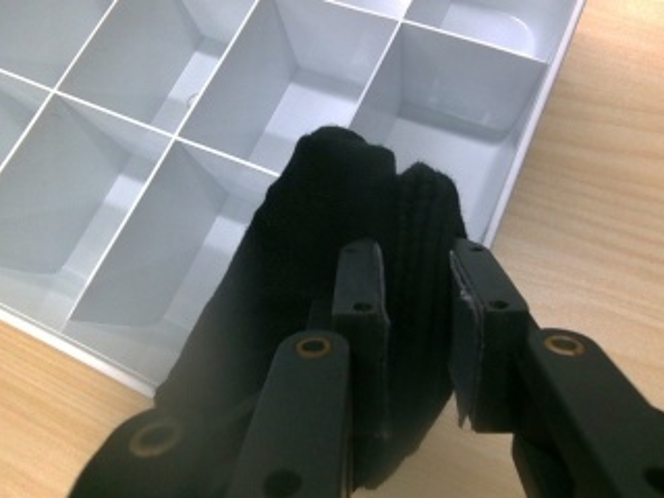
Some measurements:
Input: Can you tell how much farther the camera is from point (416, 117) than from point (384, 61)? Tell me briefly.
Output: 4.3 cm more distance.
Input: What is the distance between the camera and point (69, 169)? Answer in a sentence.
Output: Point (69, 169) sits about 21.5 cm away.
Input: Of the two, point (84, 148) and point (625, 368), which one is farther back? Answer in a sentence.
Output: Point (84, 148) is the more distant one.
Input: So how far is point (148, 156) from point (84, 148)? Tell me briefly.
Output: ~2.7 cm
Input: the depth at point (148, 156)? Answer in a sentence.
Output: It's 23.0 cm away.
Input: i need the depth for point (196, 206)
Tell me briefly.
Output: Approximately 20.8 cm.
